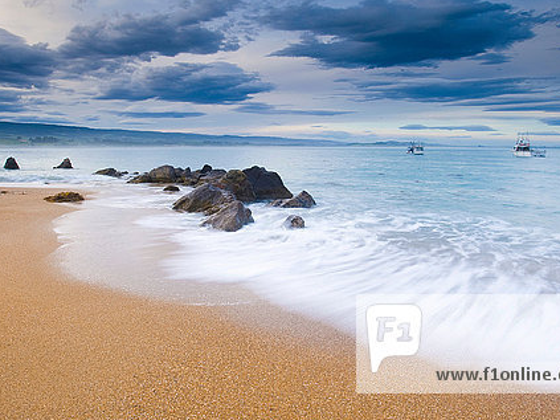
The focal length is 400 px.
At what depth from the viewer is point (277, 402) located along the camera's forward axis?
297 centimetres

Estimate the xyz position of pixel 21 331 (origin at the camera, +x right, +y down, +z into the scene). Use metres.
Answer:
(-2.52, 1.19, 3.92)

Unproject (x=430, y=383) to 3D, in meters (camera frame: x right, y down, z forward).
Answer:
(1.24, 1.42, 3.35)

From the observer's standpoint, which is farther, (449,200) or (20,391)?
(449,200)

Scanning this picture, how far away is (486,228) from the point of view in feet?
36.3

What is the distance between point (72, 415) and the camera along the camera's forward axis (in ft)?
8.98

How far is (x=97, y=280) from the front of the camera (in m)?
5.71

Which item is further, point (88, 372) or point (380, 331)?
point (380, 331)

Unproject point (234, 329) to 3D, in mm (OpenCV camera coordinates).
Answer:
(-477, 1260, 4280)

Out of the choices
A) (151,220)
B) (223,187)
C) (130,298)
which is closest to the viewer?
(130,298)

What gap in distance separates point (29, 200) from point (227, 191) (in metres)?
7.14

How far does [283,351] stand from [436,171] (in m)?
38.5

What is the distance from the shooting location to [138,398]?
116 inches

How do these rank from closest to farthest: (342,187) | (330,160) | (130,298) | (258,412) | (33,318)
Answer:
1. (258,412)
2. (33,318)
3. (130,298)
4. (342,187)
5. (330,160)

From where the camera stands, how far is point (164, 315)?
14.9 feet

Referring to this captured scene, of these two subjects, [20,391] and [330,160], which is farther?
[330,160]

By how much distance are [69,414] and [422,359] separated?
9.60 feet

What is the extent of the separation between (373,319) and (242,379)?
6.76 feet

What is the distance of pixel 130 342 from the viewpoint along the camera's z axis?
3.83 meters

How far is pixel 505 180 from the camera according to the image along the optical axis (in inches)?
1105

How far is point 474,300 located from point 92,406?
15.6ft

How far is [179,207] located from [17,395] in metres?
10.2

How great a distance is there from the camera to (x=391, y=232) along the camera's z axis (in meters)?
10.2
